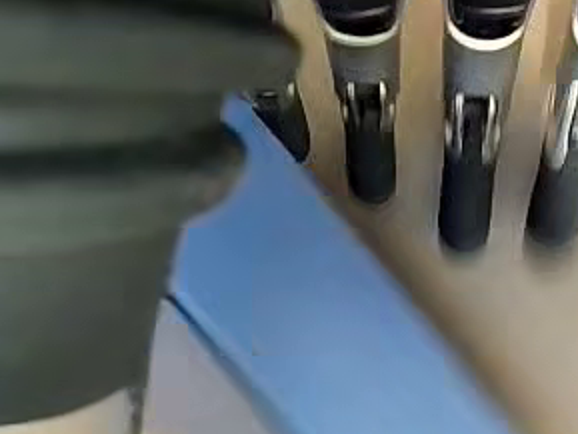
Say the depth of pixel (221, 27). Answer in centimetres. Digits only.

5.5

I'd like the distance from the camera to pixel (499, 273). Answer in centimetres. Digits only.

18.6

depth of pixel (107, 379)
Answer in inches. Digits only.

2.7

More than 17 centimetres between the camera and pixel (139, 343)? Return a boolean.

false

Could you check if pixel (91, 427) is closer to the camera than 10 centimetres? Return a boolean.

true

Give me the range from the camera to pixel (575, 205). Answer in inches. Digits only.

6.1

